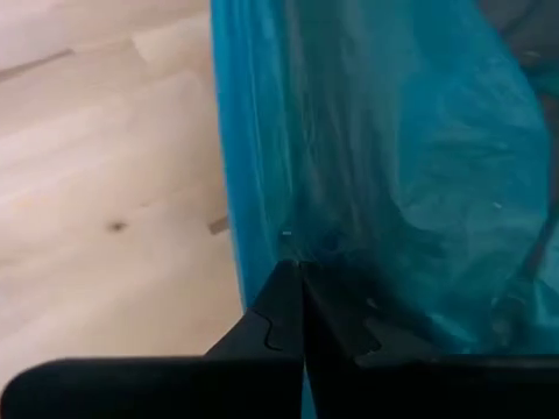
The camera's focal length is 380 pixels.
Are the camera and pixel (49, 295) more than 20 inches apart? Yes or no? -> No
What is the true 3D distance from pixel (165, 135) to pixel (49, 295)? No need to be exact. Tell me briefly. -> Close to 6 inches.
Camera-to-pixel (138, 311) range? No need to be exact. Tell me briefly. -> Depth: 11 inches.
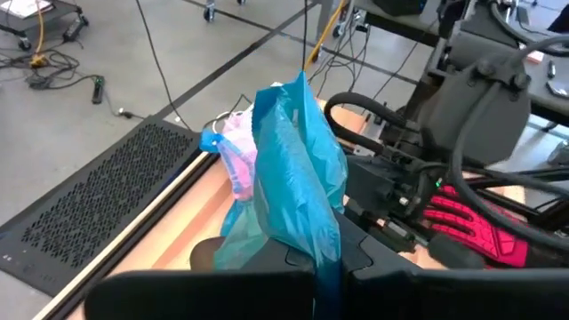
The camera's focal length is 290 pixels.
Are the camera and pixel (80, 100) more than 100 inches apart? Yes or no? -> No
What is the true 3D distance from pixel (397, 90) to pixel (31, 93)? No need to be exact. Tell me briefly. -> Close to 106 inches.
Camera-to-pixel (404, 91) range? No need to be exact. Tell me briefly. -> Depth: 96 inches.
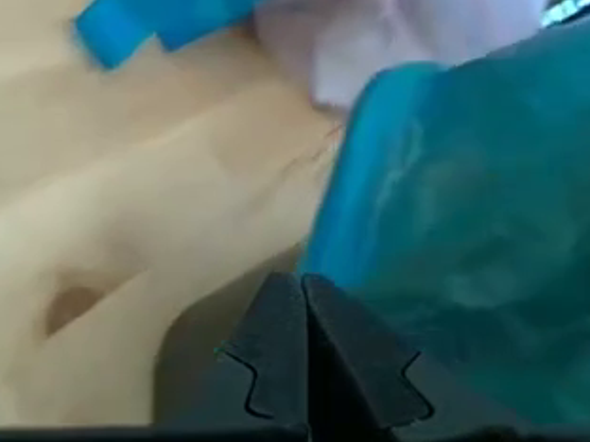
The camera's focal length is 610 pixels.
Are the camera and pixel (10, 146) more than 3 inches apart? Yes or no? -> Yes
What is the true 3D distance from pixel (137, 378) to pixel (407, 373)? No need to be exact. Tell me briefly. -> Close to 7 inches.
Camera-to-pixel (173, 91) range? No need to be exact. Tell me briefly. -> Depth: 11 inches.
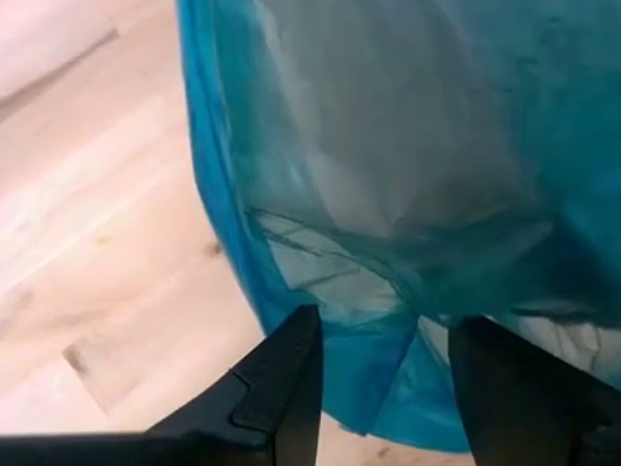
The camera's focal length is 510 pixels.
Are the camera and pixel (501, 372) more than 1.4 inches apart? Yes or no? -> Yes
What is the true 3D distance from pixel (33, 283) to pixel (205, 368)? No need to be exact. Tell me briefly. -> Close to 4 inches.
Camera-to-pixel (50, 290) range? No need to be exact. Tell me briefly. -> Depth: 11 inches.
